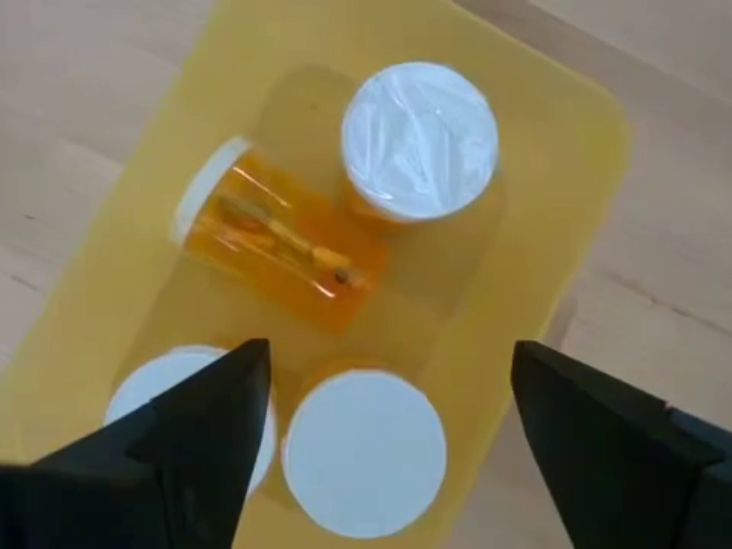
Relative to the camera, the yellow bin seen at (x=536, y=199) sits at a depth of 208 millimetres.
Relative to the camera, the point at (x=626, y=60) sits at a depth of 213 millimetres.
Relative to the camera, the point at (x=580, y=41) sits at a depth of 211 millimetres.
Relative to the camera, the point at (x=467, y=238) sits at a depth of 205 millimetres.
